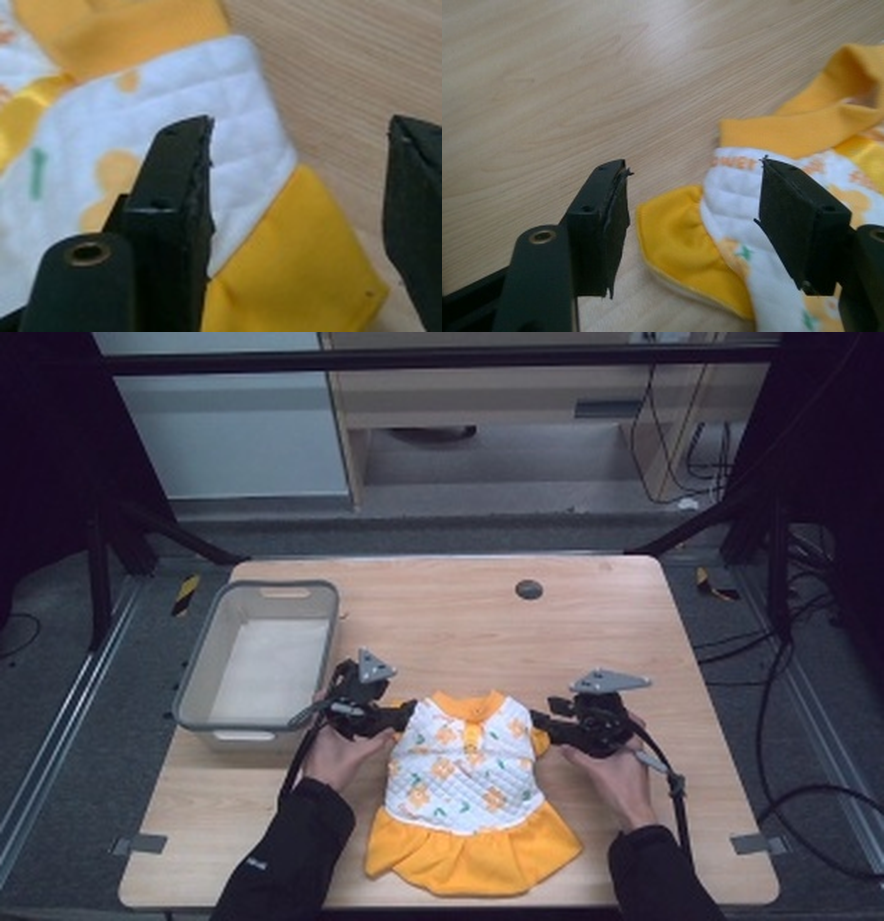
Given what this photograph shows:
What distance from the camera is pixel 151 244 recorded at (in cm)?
7.3

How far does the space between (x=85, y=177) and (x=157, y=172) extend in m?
0.048

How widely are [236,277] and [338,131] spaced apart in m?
0.060

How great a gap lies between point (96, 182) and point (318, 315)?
57 mm

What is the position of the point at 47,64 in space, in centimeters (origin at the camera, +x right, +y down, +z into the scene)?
(-5.4, -3.2, 17.4)

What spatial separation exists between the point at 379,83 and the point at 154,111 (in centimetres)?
7.9

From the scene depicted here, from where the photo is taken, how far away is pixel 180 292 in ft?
0.246

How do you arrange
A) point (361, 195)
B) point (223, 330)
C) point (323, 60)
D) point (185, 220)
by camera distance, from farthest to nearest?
point (323, 60), point (361, 195), point (223, 330), point (185, 220)

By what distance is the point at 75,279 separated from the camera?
0.215 ft

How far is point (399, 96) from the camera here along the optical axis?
0.555 ft

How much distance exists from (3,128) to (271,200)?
88 mm

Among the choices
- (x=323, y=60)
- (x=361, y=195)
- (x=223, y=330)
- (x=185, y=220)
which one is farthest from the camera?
(x=323, y=60)

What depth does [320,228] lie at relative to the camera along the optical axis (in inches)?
4.90

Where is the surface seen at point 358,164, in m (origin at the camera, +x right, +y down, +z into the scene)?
(0.040, 0.000, 0.159)

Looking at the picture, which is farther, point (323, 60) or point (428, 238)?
point (323, 60)

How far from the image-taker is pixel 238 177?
13.0 centimetres

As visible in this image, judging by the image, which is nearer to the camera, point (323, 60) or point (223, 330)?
point (223, 330)

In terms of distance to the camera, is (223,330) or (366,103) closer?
(223,330)

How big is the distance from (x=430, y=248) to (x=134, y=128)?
0.072 m

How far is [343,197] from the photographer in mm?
154

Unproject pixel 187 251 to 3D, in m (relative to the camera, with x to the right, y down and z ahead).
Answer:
(-0.004, 0.011, 0.076)

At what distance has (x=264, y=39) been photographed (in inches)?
7.52

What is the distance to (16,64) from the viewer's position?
178mm
